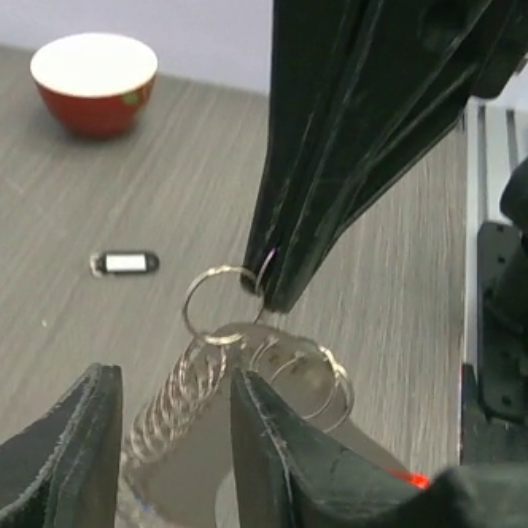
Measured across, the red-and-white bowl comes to 10cm.
